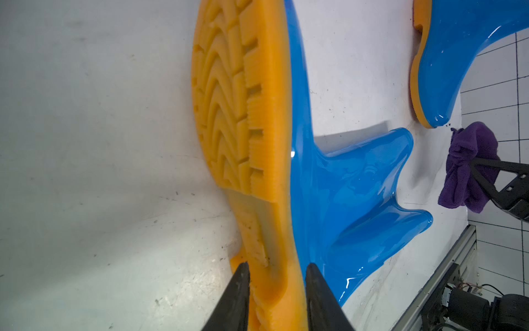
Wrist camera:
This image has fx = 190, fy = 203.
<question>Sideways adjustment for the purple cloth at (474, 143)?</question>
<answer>0.315 metres to the right</answer>
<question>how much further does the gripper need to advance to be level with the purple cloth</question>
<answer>around 0.207 metres</answer>
